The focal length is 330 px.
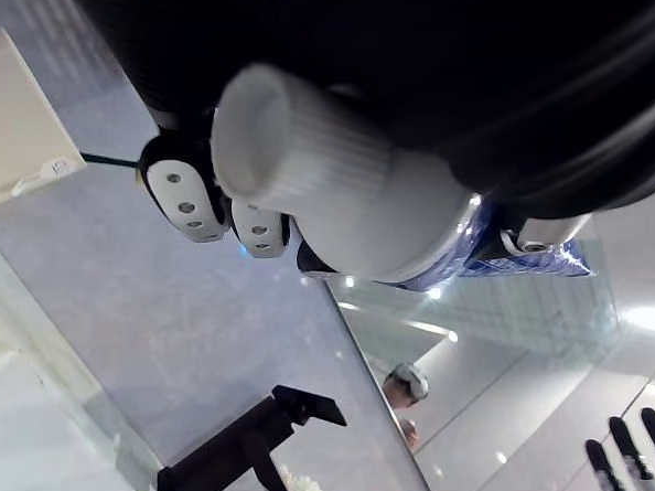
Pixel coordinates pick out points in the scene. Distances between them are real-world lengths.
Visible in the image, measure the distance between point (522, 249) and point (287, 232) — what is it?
8.6cm

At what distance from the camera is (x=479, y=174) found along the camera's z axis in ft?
0.173

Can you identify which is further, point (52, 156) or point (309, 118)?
point (52, 156)

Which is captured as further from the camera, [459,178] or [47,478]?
[47,478]

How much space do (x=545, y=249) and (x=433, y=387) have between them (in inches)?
21.99

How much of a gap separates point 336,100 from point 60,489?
0.338 meters

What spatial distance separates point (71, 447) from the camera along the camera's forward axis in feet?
0.856

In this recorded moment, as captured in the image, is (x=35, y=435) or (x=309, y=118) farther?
(x=35, y=435)

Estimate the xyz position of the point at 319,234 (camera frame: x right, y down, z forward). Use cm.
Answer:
(-0.2, -0.3, 8.0)

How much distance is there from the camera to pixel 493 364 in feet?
2.318

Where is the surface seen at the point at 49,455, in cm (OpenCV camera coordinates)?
(-20.5, 15.5, 24.0)

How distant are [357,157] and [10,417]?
0.308 m

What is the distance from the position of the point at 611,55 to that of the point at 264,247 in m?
0.109

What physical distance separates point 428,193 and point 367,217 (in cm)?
1.4

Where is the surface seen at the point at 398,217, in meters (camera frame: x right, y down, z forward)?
(0.014, -0.006, 0.068)

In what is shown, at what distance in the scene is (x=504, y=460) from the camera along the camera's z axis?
707 mm

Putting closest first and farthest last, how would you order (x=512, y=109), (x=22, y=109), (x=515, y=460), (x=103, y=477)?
(x=512, y=109), (x=22, y=109), (x=103, y=477), (x=515, y=460)

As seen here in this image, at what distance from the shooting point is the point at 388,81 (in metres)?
0.050

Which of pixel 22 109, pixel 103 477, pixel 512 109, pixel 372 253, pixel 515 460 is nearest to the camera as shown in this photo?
pixel 512 109

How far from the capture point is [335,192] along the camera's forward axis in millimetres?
59

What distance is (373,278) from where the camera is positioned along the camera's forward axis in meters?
0.082

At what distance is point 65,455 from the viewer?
252mm

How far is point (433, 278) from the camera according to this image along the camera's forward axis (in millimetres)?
100
